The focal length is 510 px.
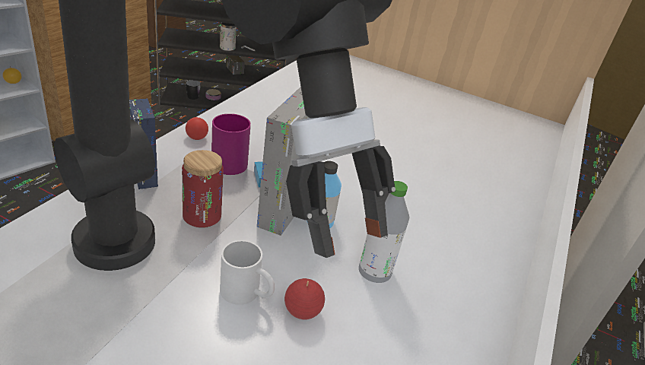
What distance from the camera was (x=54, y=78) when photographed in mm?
2205

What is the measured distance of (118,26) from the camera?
698 mm

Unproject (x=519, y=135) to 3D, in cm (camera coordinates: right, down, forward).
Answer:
(60.6, -14.4, 158.7)

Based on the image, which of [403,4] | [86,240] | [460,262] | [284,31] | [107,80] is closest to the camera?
[284,31]

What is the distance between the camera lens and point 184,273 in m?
0.93

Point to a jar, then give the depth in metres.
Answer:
[202, 188], 0.972 metres

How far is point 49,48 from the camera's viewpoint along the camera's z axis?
83.80 inches

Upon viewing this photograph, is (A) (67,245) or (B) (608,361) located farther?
(B) (608,361)

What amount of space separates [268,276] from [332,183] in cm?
25.7

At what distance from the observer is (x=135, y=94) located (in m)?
2.69

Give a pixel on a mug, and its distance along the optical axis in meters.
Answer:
[243, 279], 0.857 meters

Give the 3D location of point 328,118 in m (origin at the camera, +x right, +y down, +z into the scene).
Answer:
(0.006, -0.056, 0.449)

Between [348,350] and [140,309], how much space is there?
1.151ft

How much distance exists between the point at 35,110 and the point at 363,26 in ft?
7.17

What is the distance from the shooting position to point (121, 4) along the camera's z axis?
2.259 feet

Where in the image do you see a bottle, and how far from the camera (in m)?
(389,245), 0.929 m

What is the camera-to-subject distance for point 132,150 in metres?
0.83

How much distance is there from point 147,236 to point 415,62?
122.4cm

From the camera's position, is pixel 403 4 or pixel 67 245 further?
pixel 403 4

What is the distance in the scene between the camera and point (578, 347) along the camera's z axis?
62.83 inches
